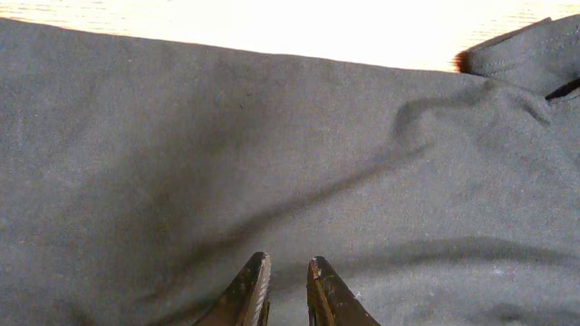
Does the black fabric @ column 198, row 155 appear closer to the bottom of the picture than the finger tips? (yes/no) No.
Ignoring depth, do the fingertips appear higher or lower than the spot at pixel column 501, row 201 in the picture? The fingertips are lower in the picture.
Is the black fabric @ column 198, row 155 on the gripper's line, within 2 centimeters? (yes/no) no
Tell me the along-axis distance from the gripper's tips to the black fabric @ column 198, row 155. I'd say 8.8 centimeters.
